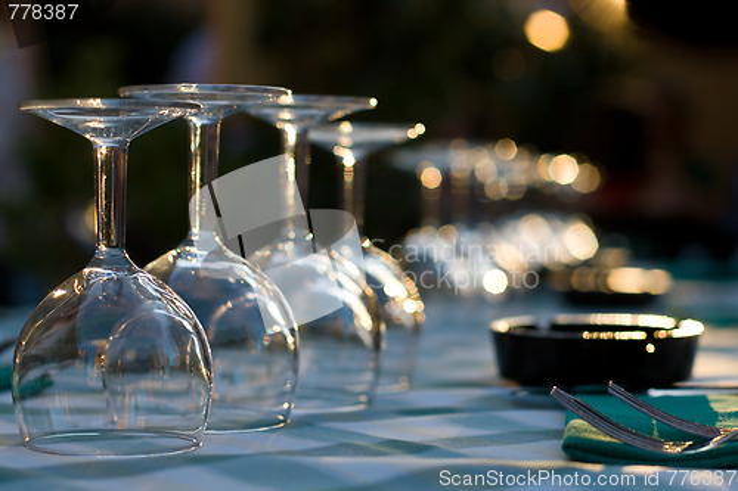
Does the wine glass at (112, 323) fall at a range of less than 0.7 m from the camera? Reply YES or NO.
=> NO
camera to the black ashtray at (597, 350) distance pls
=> 111.4 cm
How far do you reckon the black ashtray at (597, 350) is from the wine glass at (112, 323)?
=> 34.1 cm
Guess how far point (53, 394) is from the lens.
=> 91.1 cm
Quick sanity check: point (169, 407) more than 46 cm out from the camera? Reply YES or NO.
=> YES
